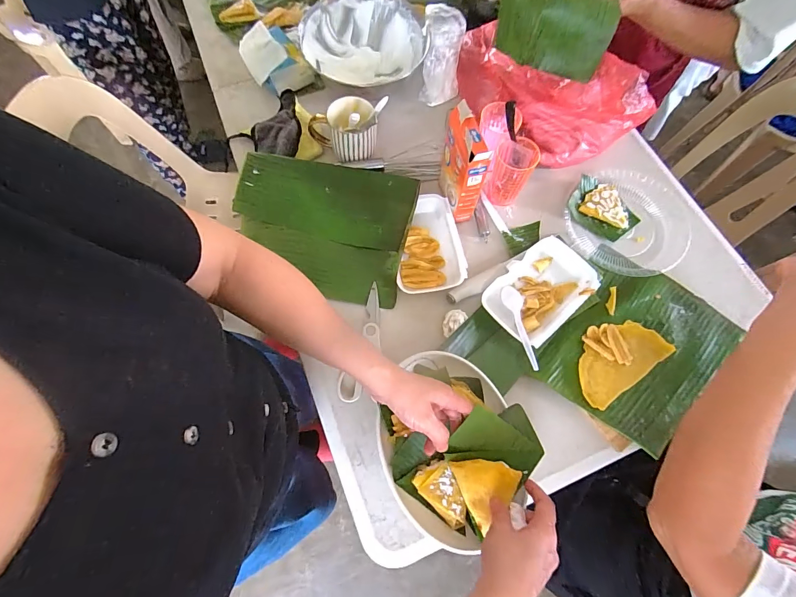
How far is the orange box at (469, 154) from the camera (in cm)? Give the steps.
Edge pixels: (472, 112), (457, 222)
Physical size ≈ 17.9 cm
Apparent size = √((472 - 457)² + (222 - 112)²) = 111 px
Focal length ≈ 370 px
Distance = focal length × physical size / apparent size = 370 × 17.9 / 111 = 59.7 cm
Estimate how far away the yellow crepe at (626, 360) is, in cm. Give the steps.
Edge pixels: (585, 400), (661, 336)
Physical size ≈ 14.9 cm
Apparent size = √((661 - 585)² + (400 - 336)²) = 99 px
Distance = focal length × physical size / apparent size = 370 × 14.9 / 99 = 55.7 cm
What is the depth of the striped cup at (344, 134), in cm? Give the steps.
Edge pixels: (308, 129), (377, 129)
Physical size ≈ 12.1 cm
Apparent size = 377 - 308 = 69 px
Distance = focal length × physical size / apparent size = 370 × 12.1 / 69 = 64.9 cm
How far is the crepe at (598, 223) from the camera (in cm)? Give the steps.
Edge pixels: (572, 191), (630, 230)
Physical size ≈ 12.4 cm
Apparent size = √((630 - 572)² + (230 - 191)²) = 70 px
Distance = focal length × physical size / apparent size = 370 × 12.4 / 70 = 65.5 cm
